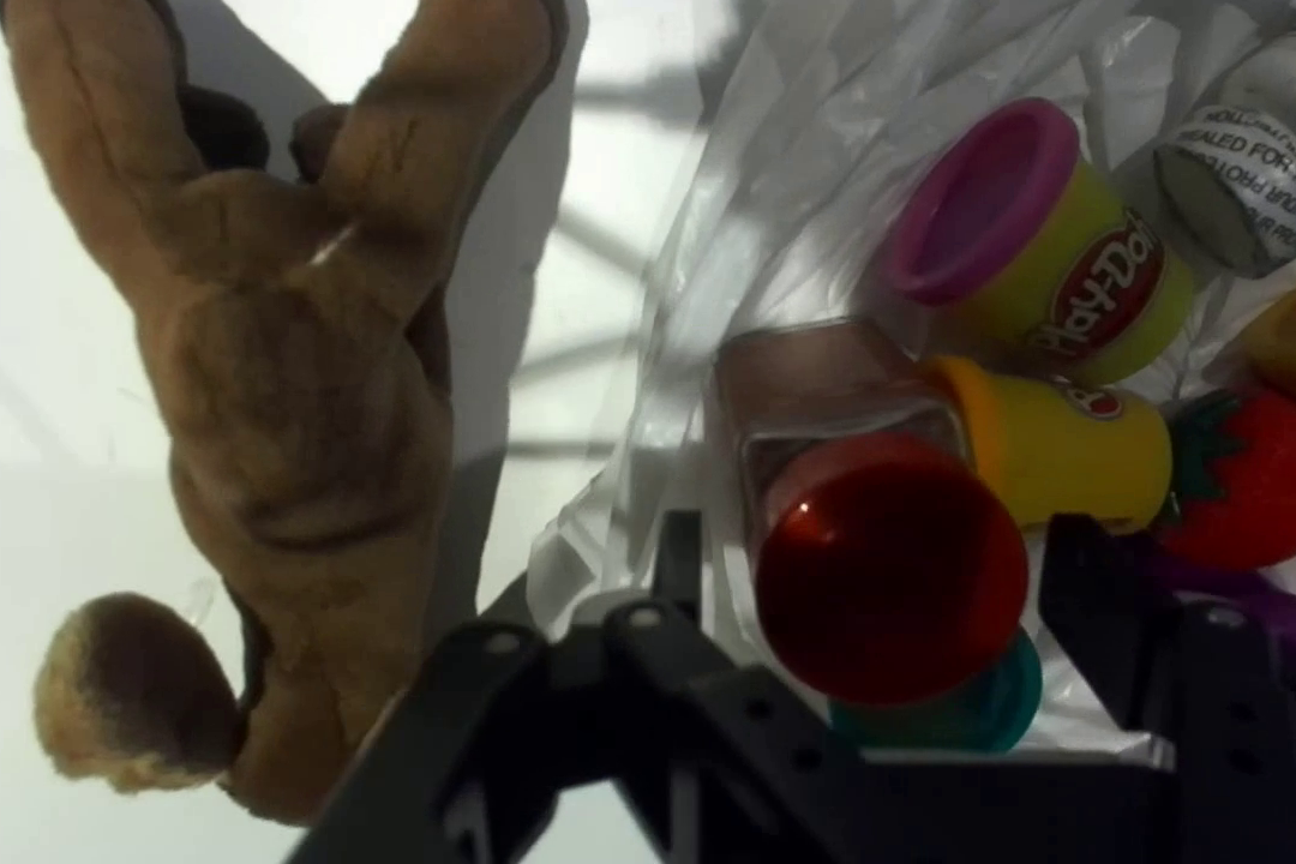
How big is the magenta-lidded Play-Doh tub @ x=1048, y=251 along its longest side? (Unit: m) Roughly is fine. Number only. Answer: 0.07
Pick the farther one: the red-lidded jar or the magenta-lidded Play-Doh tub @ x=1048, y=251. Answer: magenta-lidded Play-Doh tub
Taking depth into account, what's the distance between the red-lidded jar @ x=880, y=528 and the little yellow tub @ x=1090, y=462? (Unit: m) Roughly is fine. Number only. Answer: 0.09
